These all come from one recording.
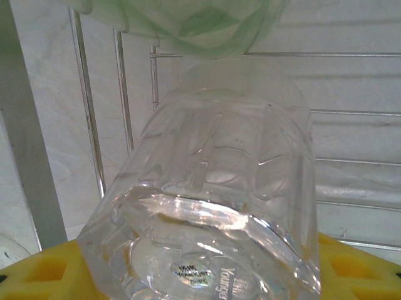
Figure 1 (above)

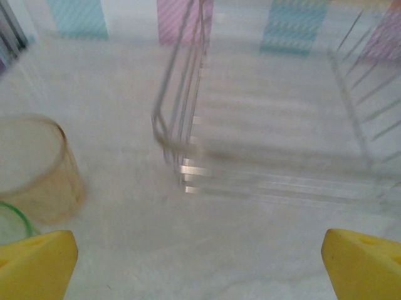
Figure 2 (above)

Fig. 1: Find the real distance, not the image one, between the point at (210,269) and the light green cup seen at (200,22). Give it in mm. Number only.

146

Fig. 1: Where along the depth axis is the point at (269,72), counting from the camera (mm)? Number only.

158

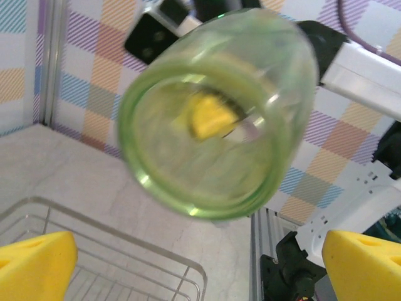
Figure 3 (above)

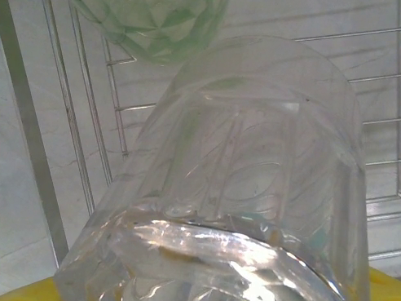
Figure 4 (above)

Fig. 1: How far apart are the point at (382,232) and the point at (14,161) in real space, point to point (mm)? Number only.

319

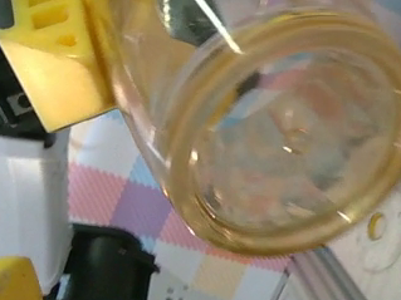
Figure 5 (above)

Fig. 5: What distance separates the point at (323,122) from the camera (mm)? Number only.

95

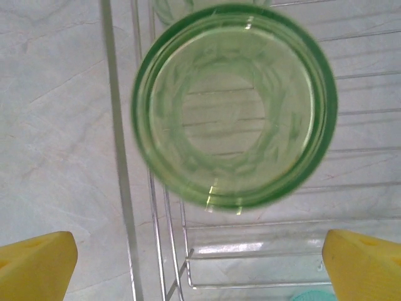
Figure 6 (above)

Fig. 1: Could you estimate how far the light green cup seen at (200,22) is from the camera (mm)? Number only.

154

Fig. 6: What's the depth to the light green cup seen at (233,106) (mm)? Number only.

229

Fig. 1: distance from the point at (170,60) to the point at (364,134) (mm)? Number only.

140

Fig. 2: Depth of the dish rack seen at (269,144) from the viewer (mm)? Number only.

297

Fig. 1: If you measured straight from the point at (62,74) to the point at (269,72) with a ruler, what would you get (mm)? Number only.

153

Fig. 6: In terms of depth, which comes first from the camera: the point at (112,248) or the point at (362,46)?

point at (362,46)

